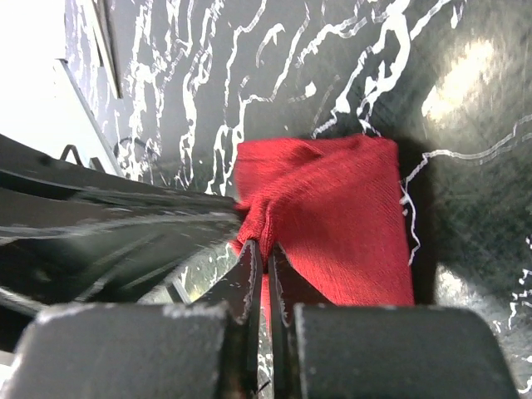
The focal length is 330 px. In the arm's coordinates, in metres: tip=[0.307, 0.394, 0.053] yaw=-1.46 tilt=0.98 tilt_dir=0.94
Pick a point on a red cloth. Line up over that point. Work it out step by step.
Red cloth: pixel (318, 197)
Where the gripper would land: (324, 223)
Gap right in the image ≈ 0.023 m
Gap up in the image ≈ 0.026 m
Image right, in the arm's axes = (cos(yaw), sin(yaw)) = (cos(-1.46), sin(-1.46)) = (0.111, -0.994)
Image up, in the arm's axes = (-sin(yaw), cos(yaw)) = (0.994, 0.111)
Move = gap right × image right + gap up × image up = 0.023 × (0.111, -0.994) + 0.026 × (0.994, 0.111) = (0.028, -0.020) m
Target = tip + move = (0.307, 0.394) + (0.028, -0.020) = (0.335, 0.374) m
Length of the move = √(0.028² + (-0.020)²) = 0.034 m
Lined up before moving (within 0.02 m)? 0.034 ≥ 0.02, so no
